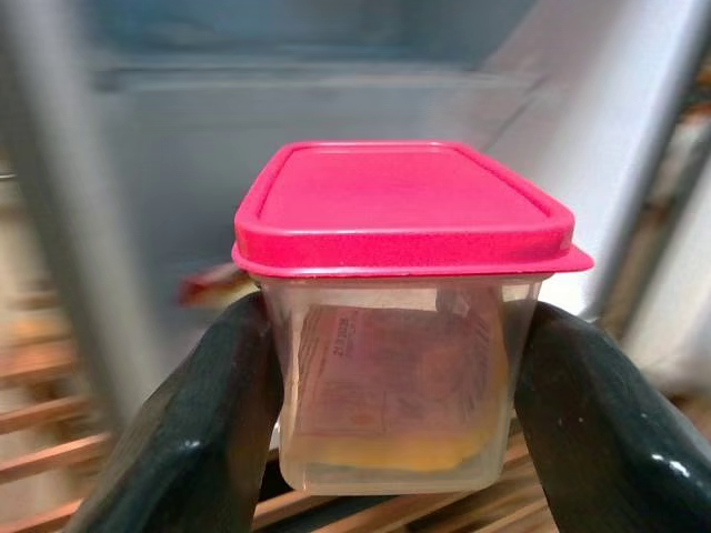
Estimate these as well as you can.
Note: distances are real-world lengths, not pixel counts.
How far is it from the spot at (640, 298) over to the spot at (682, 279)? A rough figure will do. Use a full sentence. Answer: The distance of the spot at (640, 298) from the spot at (682, 279) is about 0.04 m.
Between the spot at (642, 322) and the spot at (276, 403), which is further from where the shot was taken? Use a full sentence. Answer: Of the spot at (276, 403) and the spot at (642, 322), the more remote from the camera is the spot at (642, 322).
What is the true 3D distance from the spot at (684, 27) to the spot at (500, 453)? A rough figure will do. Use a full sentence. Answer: Measured in 3D, the distance from the spot at (684, 27) to the spot at (500, 453) is 0.35 m.
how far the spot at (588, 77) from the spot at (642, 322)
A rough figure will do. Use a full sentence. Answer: The spot at (588, 77) and the spot at (642, 322) are 0.21 m apart.
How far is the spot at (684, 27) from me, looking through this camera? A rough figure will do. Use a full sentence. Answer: In this image, the depth of the spot at (684, 27) is roughly 0.31 m.
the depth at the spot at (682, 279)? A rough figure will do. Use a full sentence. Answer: The range from the camera to the spot at (682, 279) is 0.34 m.
